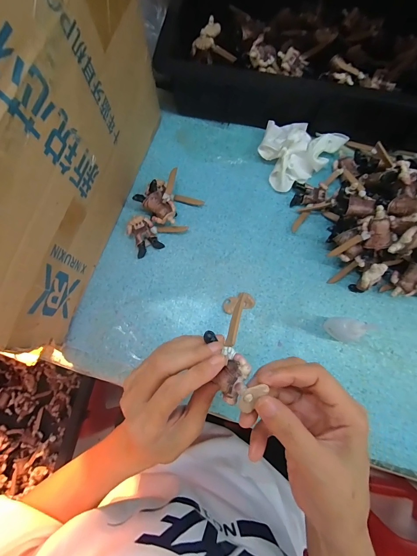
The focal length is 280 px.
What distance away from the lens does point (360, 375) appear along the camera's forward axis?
0.358 metres

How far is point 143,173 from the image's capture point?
0.418 m

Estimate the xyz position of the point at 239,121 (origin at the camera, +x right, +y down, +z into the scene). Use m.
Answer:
(0.048, -0.242, 0.430)

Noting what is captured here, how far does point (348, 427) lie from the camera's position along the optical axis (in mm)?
183

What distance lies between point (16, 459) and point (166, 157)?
68.3cm

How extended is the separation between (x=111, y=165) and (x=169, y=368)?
0.257m

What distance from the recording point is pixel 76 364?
14.00 inches

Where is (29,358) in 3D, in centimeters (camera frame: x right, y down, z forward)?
(-22.1, 10.0, 34.3)

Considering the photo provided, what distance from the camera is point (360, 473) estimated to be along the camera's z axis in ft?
0.574

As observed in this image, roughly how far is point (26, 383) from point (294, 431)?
24.93 inches

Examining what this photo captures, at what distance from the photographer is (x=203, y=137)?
431 millimetres

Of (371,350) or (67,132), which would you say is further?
(371,350)

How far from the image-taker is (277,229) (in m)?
0.398

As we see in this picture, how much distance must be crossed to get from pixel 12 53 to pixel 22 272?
0.153 meters

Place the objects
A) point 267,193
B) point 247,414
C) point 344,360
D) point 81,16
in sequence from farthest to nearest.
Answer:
point 267,193
point 344,360
point 81,16
point 247,414

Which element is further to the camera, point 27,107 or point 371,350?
point 371,350

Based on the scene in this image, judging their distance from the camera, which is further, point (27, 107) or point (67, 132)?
point (67, 132)

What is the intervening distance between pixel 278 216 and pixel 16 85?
317mm

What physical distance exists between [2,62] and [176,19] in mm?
310

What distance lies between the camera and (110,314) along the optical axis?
0.368 meters

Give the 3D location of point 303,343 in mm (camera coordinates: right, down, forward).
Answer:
(125, 86, 365)

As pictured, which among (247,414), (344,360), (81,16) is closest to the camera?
(247,414)

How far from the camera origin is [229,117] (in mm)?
427
